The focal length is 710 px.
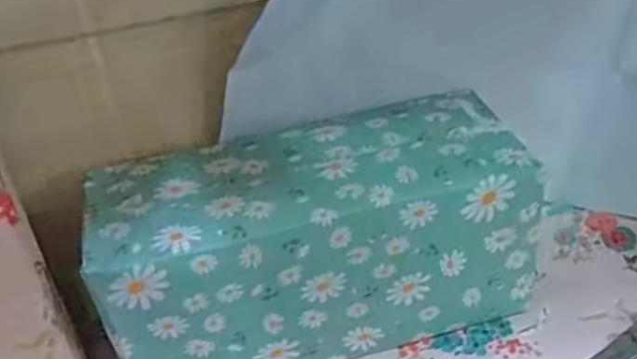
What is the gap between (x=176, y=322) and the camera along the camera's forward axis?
0.29 meters

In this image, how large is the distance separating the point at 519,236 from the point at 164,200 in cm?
15.6

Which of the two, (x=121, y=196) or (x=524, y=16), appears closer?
(x=121, y=196)

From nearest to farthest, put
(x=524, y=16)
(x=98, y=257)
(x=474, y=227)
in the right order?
(x=98, y=257), (x=474, y=227), (x=524, y=16)

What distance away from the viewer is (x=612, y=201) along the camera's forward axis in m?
0.39

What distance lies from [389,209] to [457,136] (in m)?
0.06

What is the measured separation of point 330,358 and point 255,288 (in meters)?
0.06

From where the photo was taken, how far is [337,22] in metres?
0.33

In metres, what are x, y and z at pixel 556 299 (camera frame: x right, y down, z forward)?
(0.118, 0.059, 0.344)

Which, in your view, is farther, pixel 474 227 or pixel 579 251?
pixel 579 251

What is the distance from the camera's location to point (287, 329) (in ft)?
1.00

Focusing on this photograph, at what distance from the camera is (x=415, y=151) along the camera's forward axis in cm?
31.0

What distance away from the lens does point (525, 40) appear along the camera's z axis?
1.220ft

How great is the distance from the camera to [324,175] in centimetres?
30.0

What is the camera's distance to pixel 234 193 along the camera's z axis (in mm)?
296

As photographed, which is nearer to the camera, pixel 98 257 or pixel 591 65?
pixel 98 257

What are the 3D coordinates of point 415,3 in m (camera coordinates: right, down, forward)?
(0.047, -0.085, 0.343)

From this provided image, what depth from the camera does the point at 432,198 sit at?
0.29m

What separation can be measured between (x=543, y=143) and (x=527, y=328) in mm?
112

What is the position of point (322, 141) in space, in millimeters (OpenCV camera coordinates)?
(2, -17, 322)

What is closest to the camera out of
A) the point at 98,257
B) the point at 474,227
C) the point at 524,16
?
the point at 98,257

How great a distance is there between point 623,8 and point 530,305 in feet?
0.53
